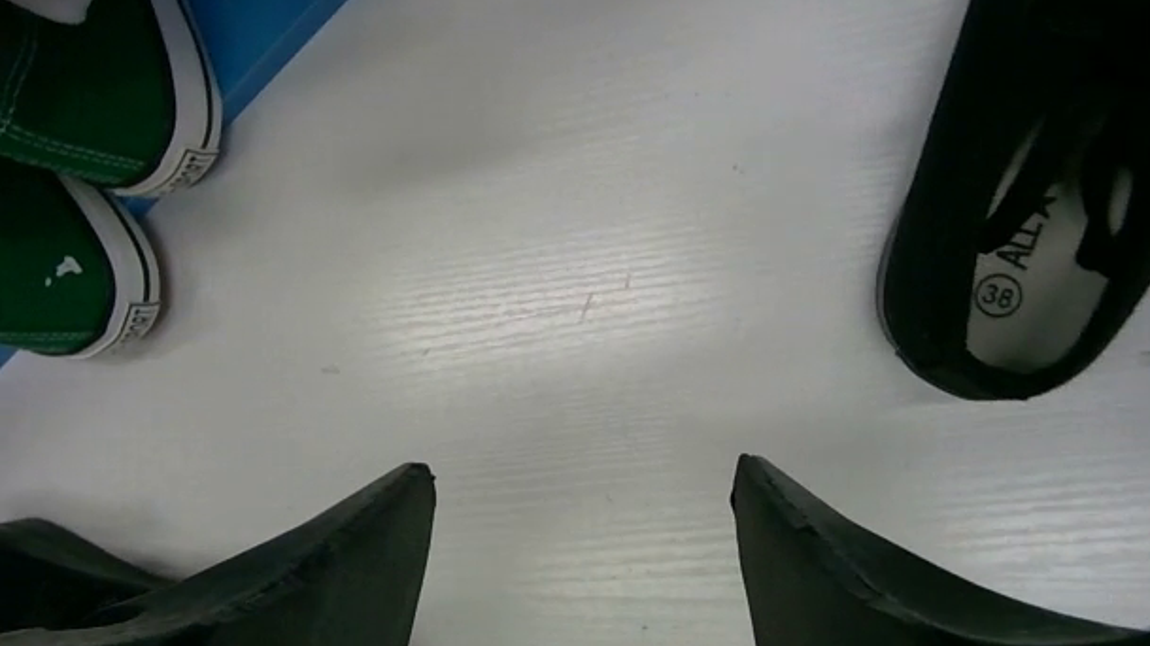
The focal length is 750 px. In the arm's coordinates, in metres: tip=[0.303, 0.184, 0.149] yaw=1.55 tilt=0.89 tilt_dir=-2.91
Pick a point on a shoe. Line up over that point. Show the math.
Shoe: at (110, 102)
Going straight down, the gripper lands at: (696, 429)
Offset right in the picture: about -0.192 m
Offset up in the picture: about 0.117 m
Picture right, in the arm's axes = (cos(yaw), sin(yaw)) = (cos(1.55), sin(1.55)) = (0.021, 1.000)
Picture up, in the arm's axes = (-sin(yaw), cos(yaw)) = (-1.000, 0.021)
Move = offset right * picture right + offset up * picture up = -0.192 * (0.021, 1.000) + 0.117 * (-1.000, 0.021) = (-0.121, -0.190) m
Goal = tip + move = (0.303, 0.184) + (-0.121, -0.190) = (0.182, -0.006) m
Length of the move = sqrt((-0.121)^2 + (-0.190)^2) = 0.225 m
Lined up already (within 0.02 m)? 0.225 >= 0.02, so no
